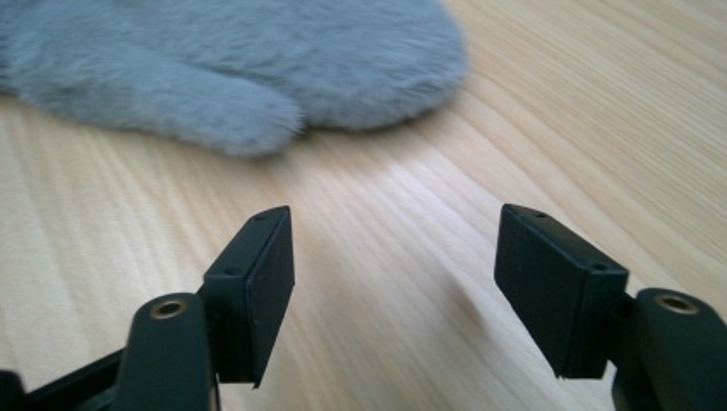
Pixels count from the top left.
<question>Which one is closer up, the point at (287, 245) or the point at (91, 137)?</question>
<answer>point at (287, 245)</answer>
<question>How far does the camera sit from the point at (585, 382) in millimeters? Leave out the unit.</question>
<answer>105</answer>
<question>Looking at this photo, is the point at (395, 45) or the point at (467, 387) farther from where the picture was taken?</question>
<answer>point at (395, 45)</answer>
<question>Distance, the point at (467, 387) to the point at (585, 382) in millimeters? Leave out the unit.</question>
<answer>33</answer>
<question>Check if the point at (666, 83) is closer to camera than the point at (55, 360). Yes or no?</question>
<answer>No.</answer>
<question>How far do you reckon the point at (666, 83) is from the point at (395, 45) in millimeters? Leave out the unit.</question>
<answer>122</answer>
<question>What's the distance between the point at (91, 137) and the point at (55, 360) in millimeters? Leave out the unit.</question>
<answer>85</answer>
